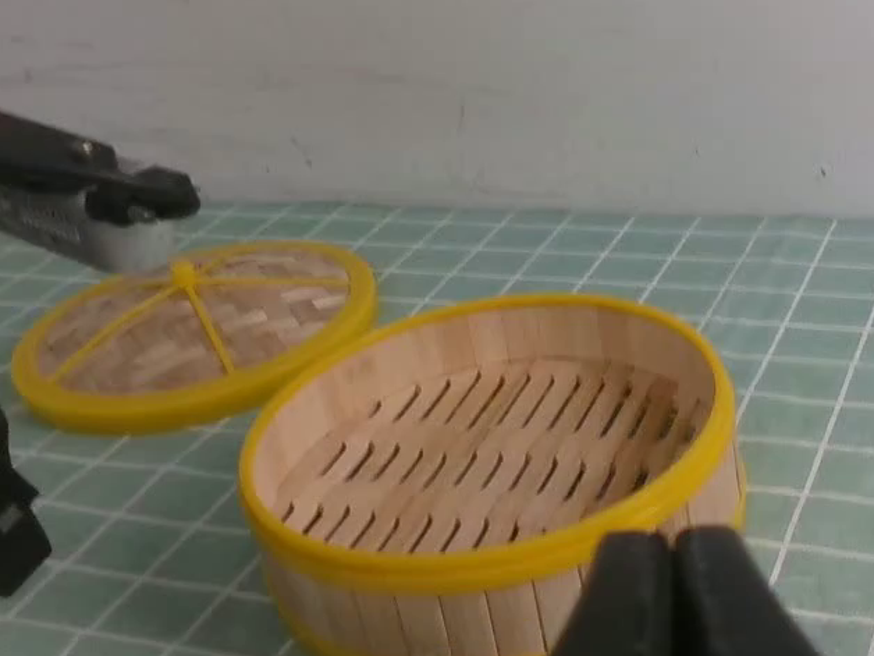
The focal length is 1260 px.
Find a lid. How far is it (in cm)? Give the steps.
Location: (166, 351)
Opposite edges: (20, 395), (373, 281)
Apparent size = √((373 − 20)² + (395 − 281)²) = 371 px
Actual size ≈ 21.6 cm
Distance from the camera = focal length × actual size ÷ apparent size = 1260 × 21.6 ÷ 371 = 73.4 cm
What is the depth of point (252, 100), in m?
1.03
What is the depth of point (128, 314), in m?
0.80
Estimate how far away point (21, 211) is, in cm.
35.8
